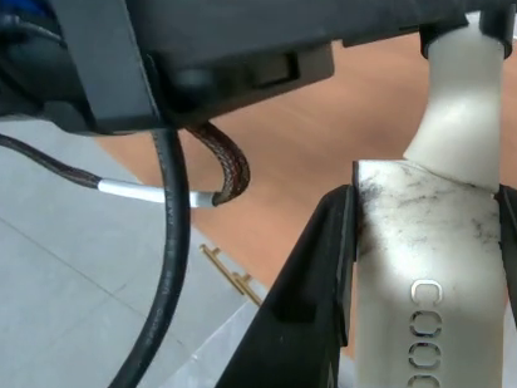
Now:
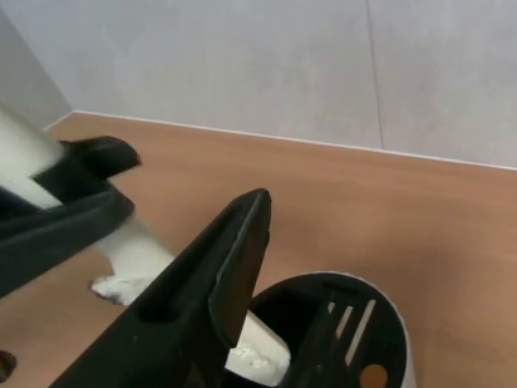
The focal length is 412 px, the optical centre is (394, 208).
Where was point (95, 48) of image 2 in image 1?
out of view
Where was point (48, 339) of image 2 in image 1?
[272, 186]
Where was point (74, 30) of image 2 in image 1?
out of view
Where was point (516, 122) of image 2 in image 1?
out of view
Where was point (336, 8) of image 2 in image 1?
out of view
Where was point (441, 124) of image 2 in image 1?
out of view
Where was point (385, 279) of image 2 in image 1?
out of view
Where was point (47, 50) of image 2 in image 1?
out of view
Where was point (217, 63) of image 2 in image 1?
out of view
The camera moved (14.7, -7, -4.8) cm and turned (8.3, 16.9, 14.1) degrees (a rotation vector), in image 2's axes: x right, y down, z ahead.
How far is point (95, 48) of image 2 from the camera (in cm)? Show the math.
In image 1: out of view, so can't triangulate
Depth by eye ~ 85.5 cm
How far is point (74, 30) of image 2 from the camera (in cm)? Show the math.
In image 1: out of view, so can't triangulate
Depth by eye ~ 84.0 cm
